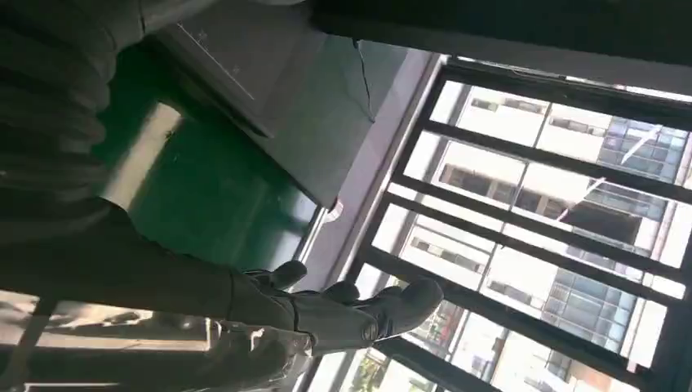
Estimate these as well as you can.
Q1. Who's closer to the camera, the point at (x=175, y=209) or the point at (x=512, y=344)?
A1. The point at (x=175, y=209).

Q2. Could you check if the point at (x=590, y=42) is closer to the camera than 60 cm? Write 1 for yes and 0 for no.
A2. 1

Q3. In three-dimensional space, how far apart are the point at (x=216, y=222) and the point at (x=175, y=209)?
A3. ~7.5 cm.

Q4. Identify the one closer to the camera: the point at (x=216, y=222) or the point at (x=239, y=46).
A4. The point at (x=239, y=46).

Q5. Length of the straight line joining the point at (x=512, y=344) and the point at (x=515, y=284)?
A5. ~42.0 cm.

